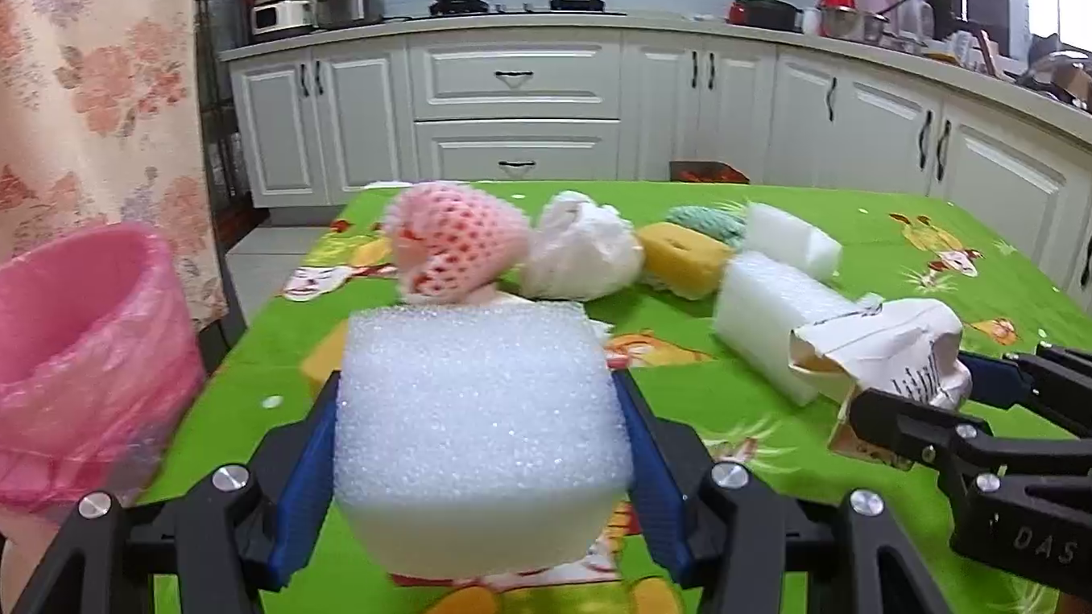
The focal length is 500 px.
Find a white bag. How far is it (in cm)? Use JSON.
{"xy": [584, 253], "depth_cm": 29.6}
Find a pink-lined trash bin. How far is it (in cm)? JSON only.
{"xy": [96, 347], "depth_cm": 17.3}
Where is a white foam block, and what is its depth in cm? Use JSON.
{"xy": [481, 434], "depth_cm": 9.4}
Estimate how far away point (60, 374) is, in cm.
15.2
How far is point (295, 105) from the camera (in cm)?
176.9
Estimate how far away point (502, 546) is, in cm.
9.8
